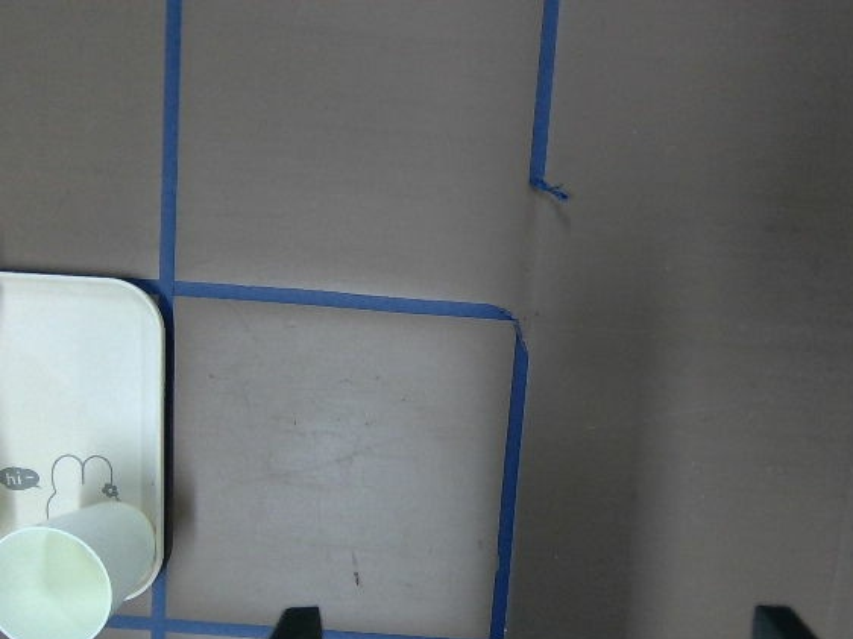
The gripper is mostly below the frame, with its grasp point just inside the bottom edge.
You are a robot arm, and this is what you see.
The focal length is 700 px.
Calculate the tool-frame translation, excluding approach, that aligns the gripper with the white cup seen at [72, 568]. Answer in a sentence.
To center the white cup seen at [72, 568] on the tool axis, the gripper moves 11.8 in to the left and 4.5 in down.

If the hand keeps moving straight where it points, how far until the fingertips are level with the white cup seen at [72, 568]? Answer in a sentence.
The white cup seen at [72, 568] is 12.0 in ahead.

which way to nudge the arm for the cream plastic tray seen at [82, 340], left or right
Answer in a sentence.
It's left for the cream plastic tray seen at [82, 340].

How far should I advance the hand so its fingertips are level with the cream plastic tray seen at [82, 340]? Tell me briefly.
12.5 in in the pointing direction.

